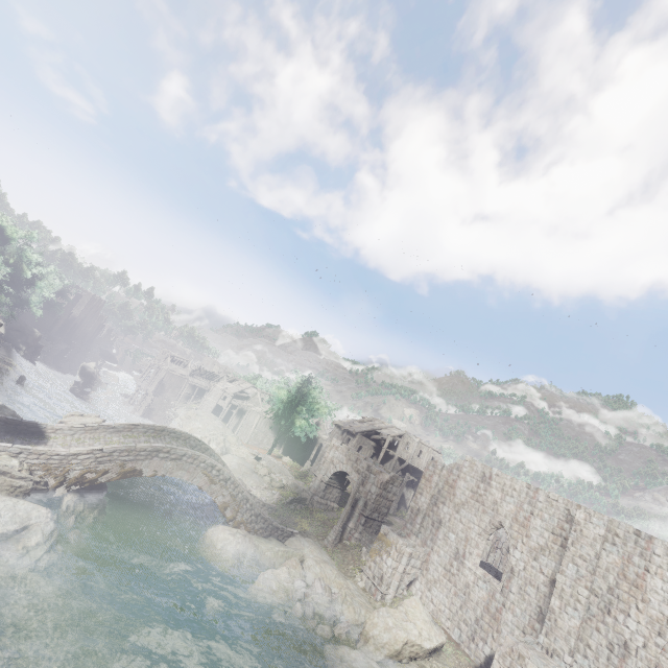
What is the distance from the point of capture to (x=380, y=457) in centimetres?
4000

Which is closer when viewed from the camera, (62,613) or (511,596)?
(62,613)

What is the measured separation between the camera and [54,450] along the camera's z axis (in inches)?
640

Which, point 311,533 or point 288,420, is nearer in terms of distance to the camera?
point 311,533

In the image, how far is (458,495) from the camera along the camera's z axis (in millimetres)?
22797

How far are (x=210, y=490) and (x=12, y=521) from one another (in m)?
9.32

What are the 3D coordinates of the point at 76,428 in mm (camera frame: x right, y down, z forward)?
(-15190, 5577, 19719)

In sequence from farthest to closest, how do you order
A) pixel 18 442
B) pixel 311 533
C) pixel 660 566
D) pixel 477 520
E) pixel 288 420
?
pixel 288 420 > pixel 311 533 > pixel 477 520 > pixel 18 442 > pixel 660 566

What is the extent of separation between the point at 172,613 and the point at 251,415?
1673 inches

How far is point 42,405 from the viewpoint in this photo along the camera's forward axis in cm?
3055

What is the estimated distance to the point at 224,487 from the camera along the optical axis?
21281mm

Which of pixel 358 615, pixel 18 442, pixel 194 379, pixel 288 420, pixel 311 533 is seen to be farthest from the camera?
pixel 194 379

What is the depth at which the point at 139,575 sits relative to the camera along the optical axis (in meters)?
15.8

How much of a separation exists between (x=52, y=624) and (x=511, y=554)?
69.6 feet

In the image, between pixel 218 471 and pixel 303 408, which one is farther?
pixel 303 408

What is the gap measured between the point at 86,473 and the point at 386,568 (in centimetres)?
1820

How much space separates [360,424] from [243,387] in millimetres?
32116

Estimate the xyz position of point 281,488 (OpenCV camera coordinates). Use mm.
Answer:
(-5277, 15517, 33438)

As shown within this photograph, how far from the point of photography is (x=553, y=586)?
17.0 m

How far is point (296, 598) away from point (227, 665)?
6084 millimetres

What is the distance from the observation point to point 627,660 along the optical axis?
1407 cm

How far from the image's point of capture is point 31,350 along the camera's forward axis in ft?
153

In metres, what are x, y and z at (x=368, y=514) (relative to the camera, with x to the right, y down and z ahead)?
(2.82, 14.51, 26.92)
